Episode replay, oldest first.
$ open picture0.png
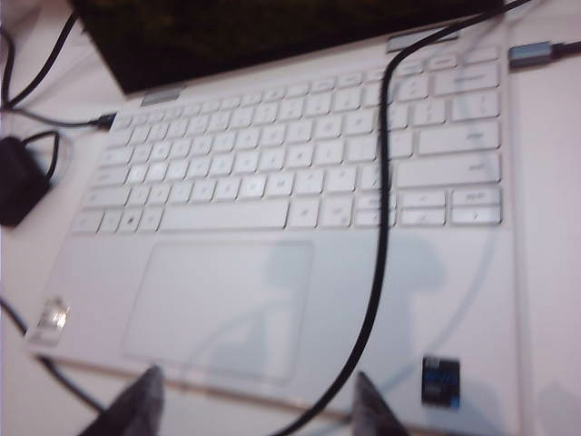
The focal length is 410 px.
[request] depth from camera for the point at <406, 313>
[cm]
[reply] 18.2
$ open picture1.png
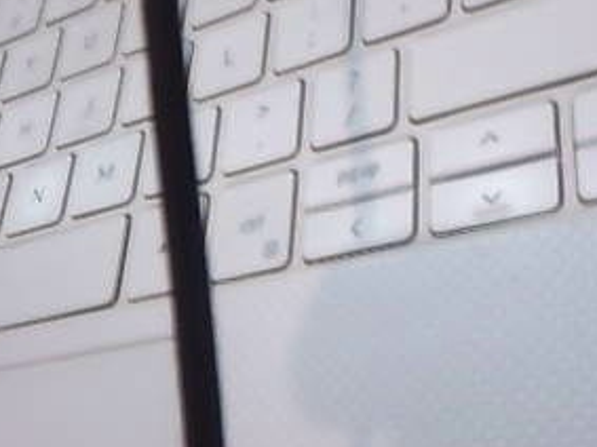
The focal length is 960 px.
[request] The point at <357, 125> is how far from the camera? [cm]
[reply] 15.6
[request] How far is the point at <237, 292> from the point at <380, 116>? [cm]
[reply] 3.7
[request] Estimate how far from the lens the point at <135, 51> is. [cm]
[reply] 20.2
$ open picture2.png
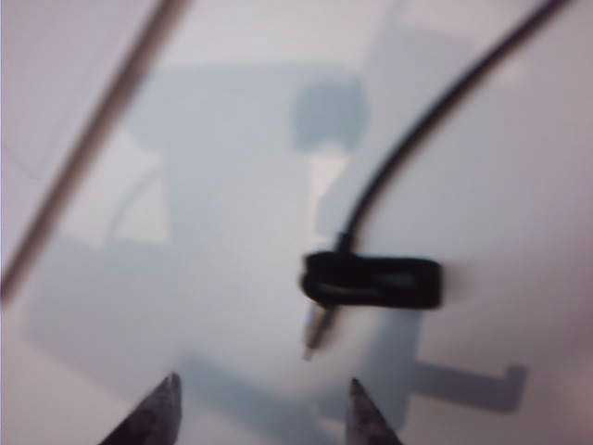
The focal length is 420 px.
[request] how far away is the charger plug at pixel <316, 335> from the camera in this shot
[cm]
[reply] 15.8
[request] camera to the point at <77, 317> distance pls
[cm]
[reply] 20.6
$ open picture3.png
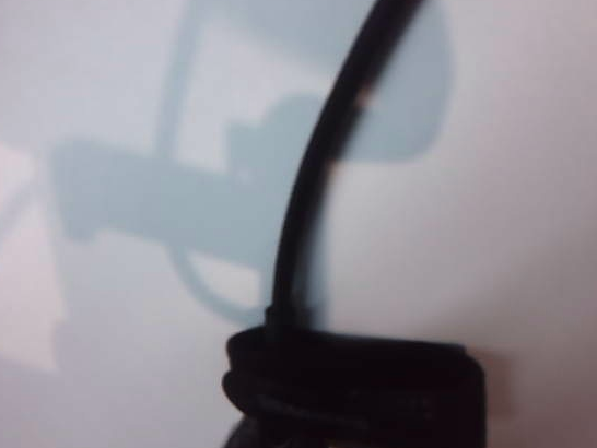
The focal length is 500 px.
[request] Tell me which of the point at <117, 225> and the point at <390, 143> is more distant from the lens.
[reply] point at <117, 225>
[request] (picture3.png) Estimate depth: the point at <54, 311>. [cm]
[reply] 11.5
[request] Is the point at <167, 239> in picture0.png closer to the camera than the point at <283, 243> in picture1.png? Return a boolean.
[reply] False
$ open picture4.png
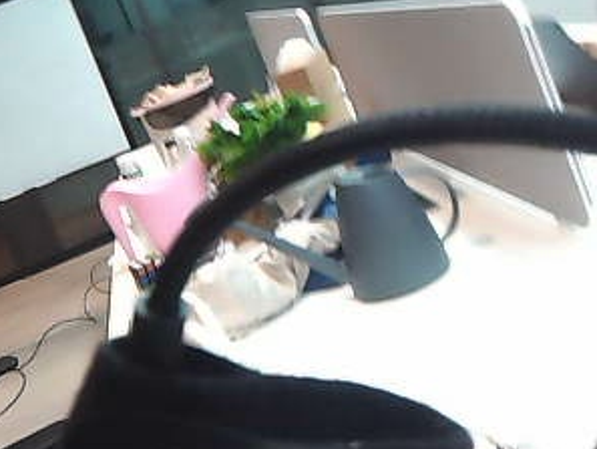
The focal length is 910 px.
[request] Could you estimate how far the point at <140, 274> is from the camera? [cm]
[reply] 180.4
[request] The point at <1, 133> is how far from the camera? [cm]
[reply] 436.7
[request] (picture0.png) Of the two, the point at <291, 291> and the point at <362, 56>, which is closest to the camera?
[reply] point at <291, 291>
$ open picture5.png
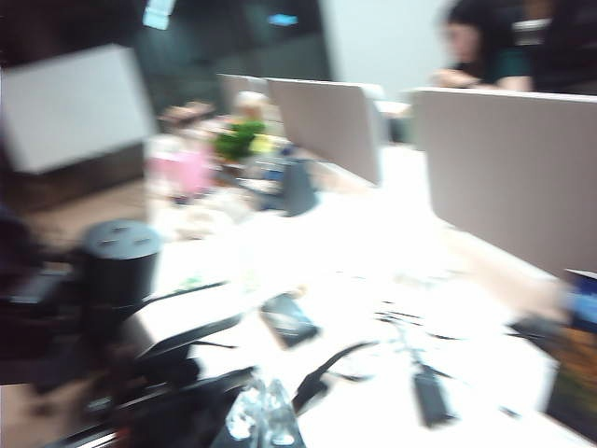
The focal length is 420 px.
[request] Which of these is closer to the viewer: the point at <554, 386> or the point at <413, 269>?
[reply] point at <554, 386>
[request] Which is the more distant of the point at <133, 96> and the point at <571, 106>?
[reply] point at <133, 96>
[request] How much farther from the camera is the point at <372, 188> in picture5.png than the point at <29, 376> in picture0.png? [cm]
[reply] 114.4
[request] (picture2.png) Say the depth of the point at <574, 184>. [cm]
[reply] 11.8
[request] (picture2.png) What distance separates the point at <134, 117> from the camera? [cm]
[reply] 16.4
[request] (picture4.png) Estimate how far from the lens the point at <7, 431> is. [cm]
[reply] 352.3
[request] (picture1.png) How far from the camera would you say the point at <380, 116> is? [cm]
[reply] 15.3
